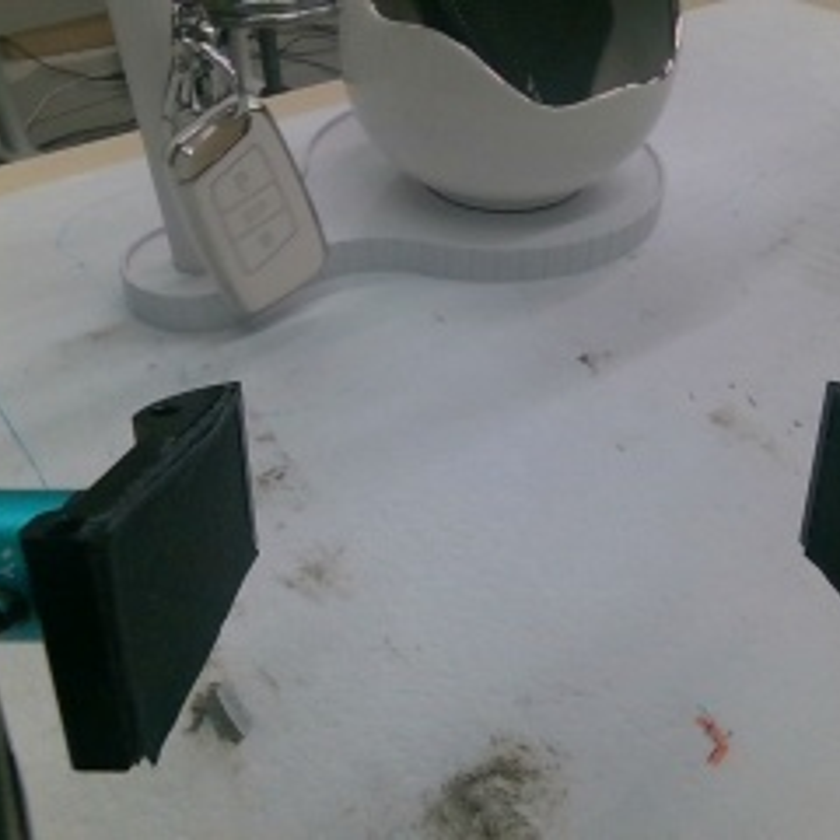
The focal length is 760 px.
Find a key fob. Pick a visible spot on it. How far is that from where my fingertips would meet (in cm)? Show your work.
Where the fingertips would meet: pixel (532, 462), depth ~ 11.2 cm
Key fob: pixel (243, 194), depth ~ 24.7 cm
Ahead = object depth - fingertip depth = 24.7 - 11.2 = 13.5 cm
Right of the fingertips ~ -8.1 cm
Down from the fingertips ~ -8.0 cm
Straight-line distance = sqrt(ahead**2 + right**2 + down**2) = sqrt(13.5**2 + (-8.1)**2 + (-8.0)**2) = 17.7 cm
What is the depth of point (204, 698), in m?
0.175
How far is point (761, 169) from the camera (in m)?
0.391
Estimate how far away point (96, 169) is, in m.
0.366
